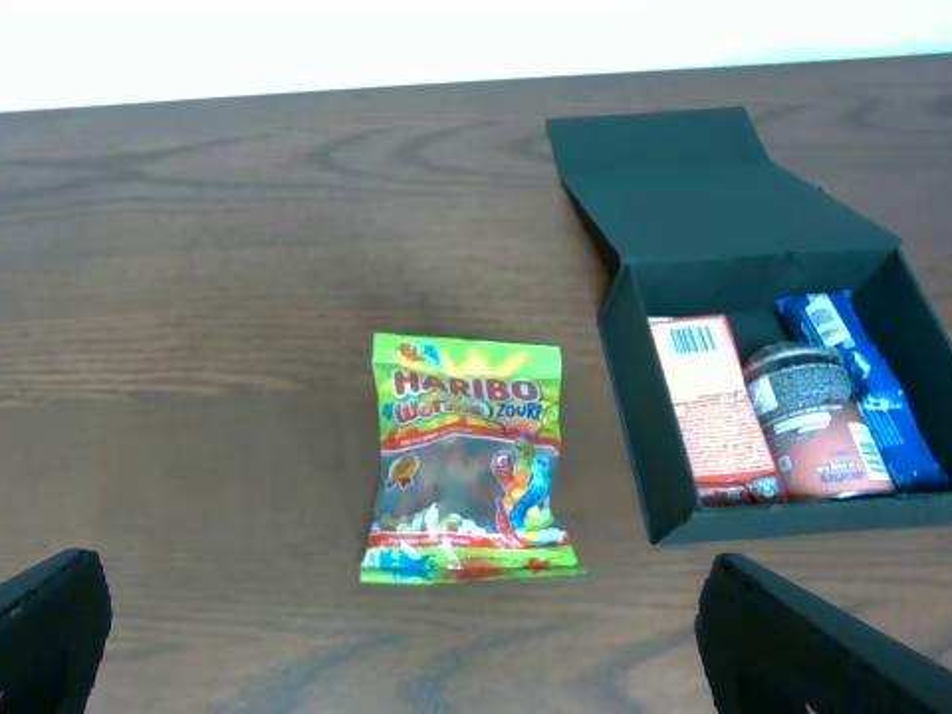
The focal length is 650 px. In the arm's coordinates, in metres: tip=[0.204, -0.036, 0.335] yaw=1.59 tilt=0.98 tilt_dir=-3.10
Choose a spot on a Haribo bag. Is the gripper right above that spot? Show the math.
Haribo bag: pixel (469, 393)
Spot straight below the gripper: (407, 696)
Error right in the picture: about 0.045 m
Error up in the picture: about 0.191 m
Picture right, in the arm's axes = (cos(yaw), sin(yaw)) = (cos(1.59), sin(1.59)) = (-0.019, 1.000)
Picture up, in the arm's axes = (-sin(yaw), cos(yaw)) = (-1.000, -0.019)
Move = error right * picture right + error up * picture up = 0.045 * (-0.019, 1.000) + 0.191 * (-1.000, -0.019) = (-0.192, 0.041) m
New position = tip + move = (0.204, -0.036) + (-0.192, 0.041) = (0.012, 0.005) m
Length of the move = sqrt((-0.192)^2 + 0.041^2) = 0.196 m
Lined up (within 0.02 m)? 0.196 >= 0.02, so no
